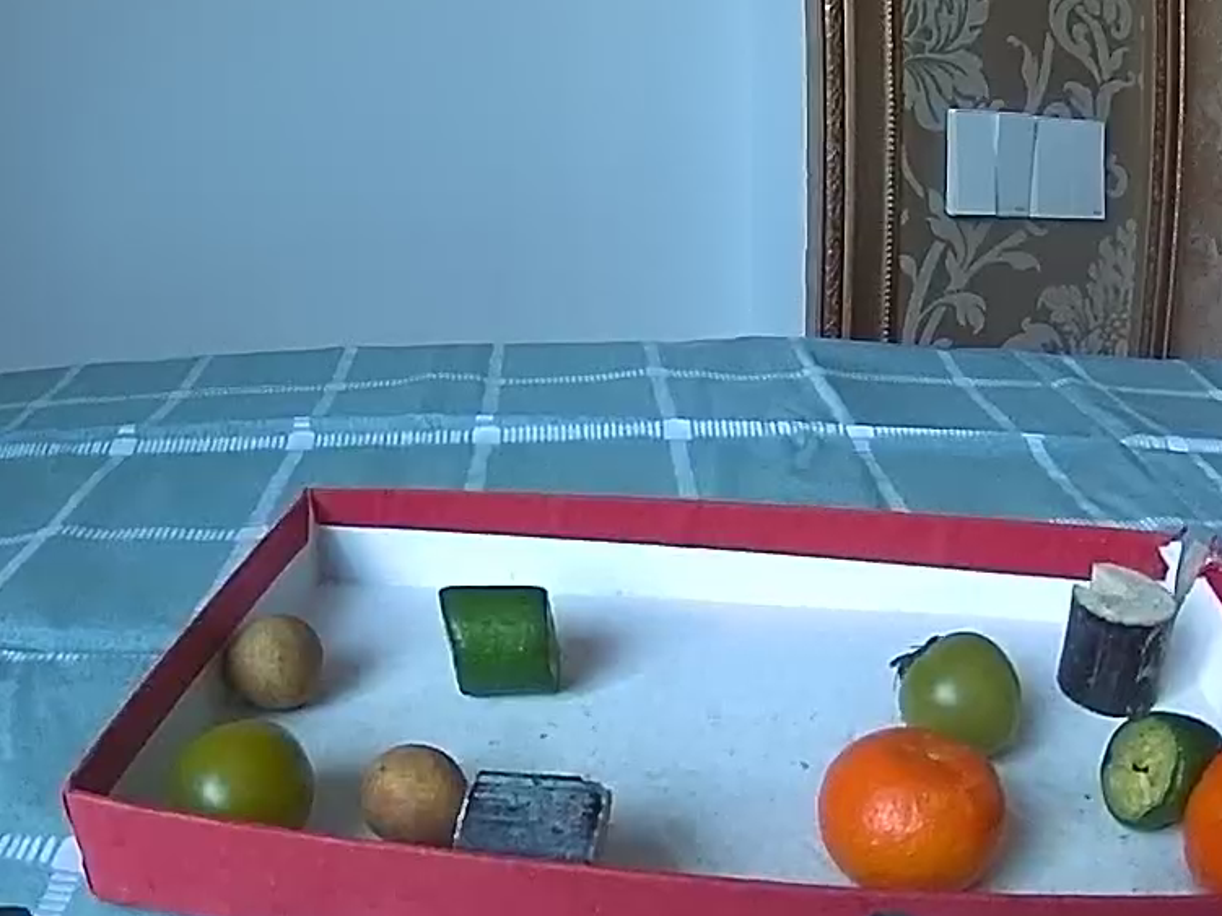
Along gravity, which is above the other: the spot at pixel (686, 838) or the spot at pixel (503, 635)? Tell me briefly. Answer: The one that's higher is the spot at pixel (503, 635).
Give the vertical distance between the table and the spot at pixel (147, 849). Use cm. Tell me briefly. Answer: The spot at pixel (147, 849) is 2.3 centimeters above the table.
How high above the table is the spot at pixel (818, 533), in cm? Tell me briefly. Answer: Measured up from the table, the spot at pixel (818, 533) is at 2.8 centimeters.
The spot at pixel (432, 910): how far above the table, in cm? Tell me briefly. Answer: Relative to the table, the height of the spot at pixel (432, 910) is 1.7 centimeters.
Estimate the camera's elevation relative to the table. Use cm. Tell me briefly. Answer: The lens's height over the table is 19.1 centimeters.
